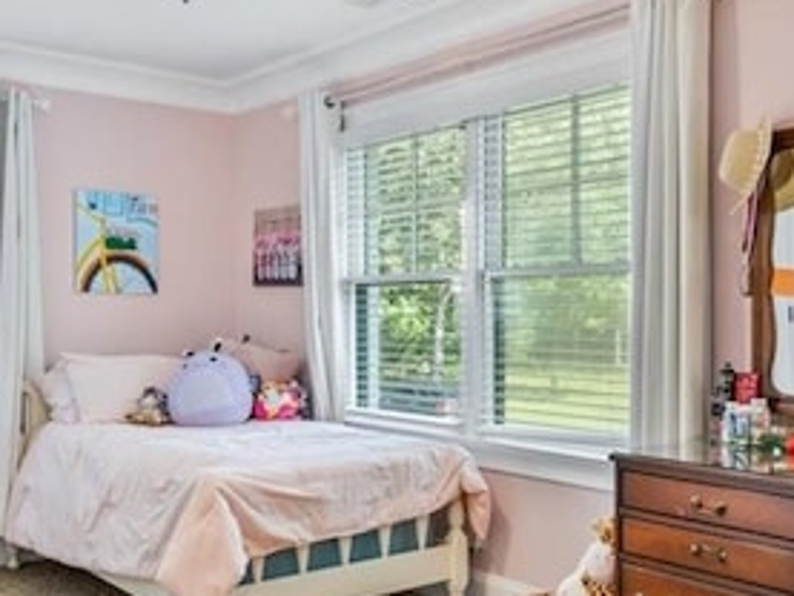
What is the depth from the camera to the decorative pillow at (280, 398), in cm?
468.0
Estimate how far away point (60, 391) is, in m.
4.531
